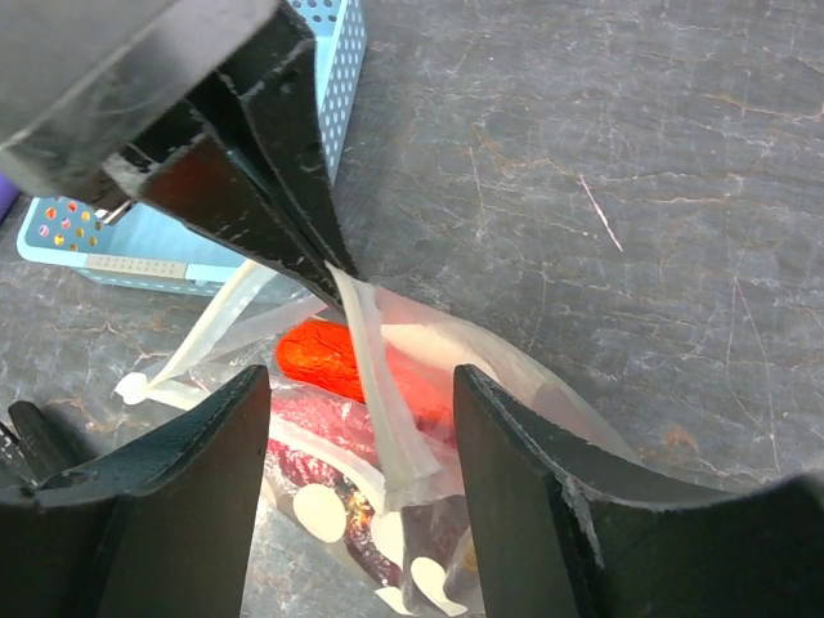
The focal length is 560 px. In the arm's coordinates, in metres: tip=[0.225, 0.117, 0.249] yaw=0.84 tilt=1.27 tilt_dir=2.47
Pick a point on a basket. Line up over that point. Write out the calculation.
Basket: pixel (151, 238)
Where the gripper would land: (434, 466)
Error right in the picture ≈ -0.232 m
Error up in the picture ≈ 0.192 m
Picture right, in the arm's axes = (cos(yaw), sin(yaw)) = (cos(0.84), sin(0.84)) = (0.667, 0.745)
Picture up, in the arm's axes = (-sin(yaw), cos(yaw)) = (-0.745, 0.667)
Move = error right * picture right + error up * picture up = -0.232 * (0.667, 0.745) + 0.192 * (-0.745, 0.667) = (-0.298, -0.045) m
Goal = tip + move = (0.225, 0.117) + (-0.298, -0.045) = (-0.073, 0.072) m
Length of the move = sqrt((-0.298)^2 + (-0.045)^2) = 0.301 m
Lined up already (within 0.02 m)? 0.301 >= 0.02, so no
